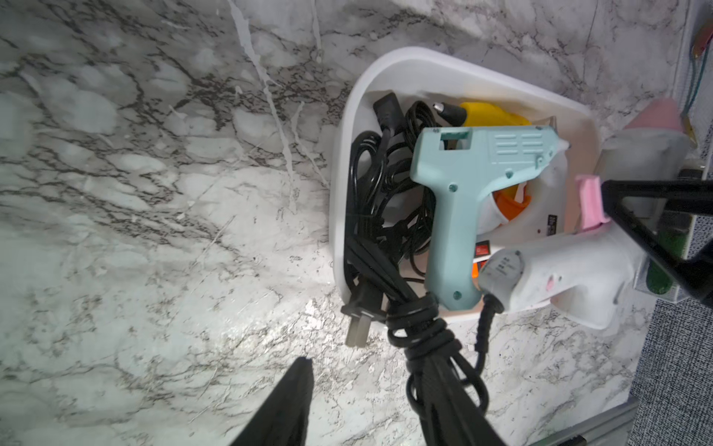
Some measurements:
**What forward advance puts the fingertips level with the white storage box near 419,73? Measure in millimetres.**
117 millimetres

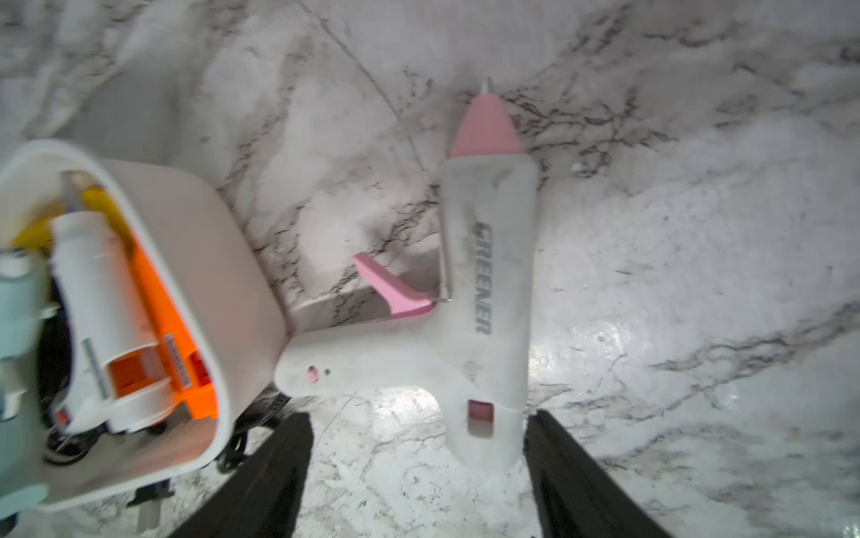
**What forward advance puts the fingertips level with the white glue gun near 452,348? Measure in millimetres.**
41 millimetres

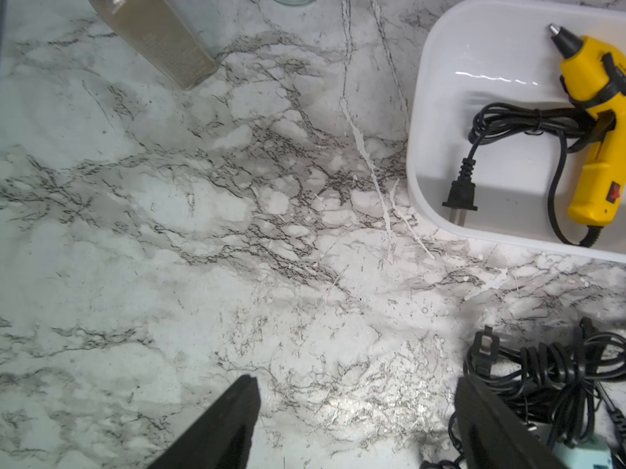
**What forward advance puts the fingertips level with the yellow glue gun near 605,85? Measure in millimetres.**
165 millimetres

